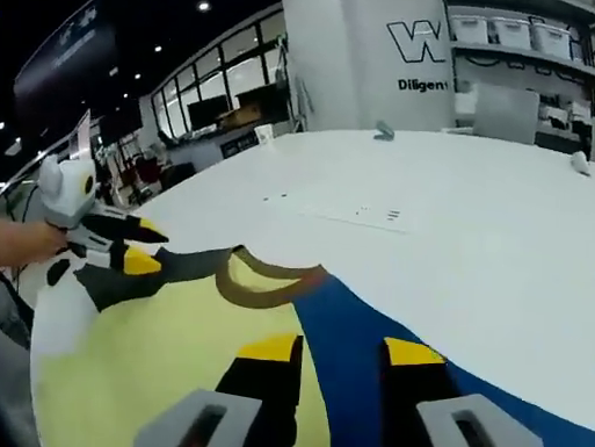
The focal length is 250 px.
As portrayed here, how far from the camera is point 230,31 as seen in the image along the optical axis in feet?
9.93

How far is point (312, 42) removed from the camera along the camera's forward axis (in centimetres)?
205.1

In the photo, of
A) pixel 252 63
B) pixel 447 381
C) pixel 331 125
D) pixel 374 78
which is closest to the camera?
pixel 447 381

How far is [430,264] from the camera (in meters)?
0.24

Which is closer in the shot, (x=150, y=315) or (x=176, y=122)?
(x=150, y=315)

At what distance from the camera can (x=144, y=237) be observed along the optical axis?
317 millimetres

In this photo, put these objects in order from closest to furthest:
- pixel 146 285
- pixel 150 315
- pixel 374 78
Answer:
pixel 150 315
pixel 146 285
pixel 374 78

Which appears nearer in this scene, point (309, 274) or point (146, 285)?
point (309, 274)

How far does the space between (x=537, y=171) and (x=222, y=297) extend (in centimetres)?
66.4

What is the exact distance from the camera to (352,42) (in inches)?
72.58

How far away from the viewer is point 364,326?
19.4cm

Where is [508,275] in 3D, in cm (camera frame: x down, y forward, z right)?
(5.5, 18.3, 21.9)

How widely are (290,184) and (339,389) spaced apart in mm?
480

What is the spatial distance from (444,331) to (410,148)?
59.6 centimetres

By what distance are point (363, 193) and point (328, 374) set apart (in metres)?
0.34

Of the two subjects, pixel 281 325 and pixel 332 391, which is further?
pixel 281 325

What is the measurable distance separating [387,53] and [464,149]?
6.151 ft

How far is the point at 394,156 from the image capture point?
23.24 inches

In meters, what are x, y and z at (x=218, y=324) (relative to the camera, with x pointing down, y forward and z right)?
(0.108, 0.241, -0.088)

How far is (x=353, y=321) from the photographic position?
20.3 centimetres

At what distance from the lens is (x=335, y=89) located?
2225mm

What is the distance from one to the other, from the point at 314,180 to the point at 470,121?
1456 millimetres

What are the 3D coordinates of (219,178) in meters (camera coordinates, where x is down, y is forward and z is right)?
(-0.162, 0.848, -0.284)
